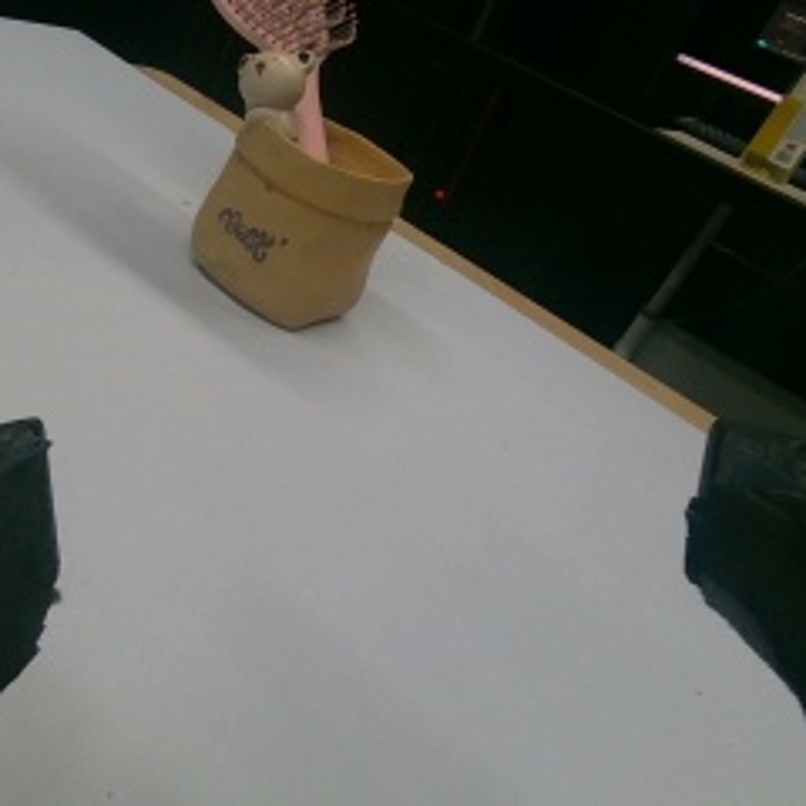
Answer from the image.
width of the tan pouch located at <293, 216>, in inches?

3.0 inches.

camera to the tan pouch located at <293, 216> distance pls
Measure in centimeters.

30.5 centimeters.

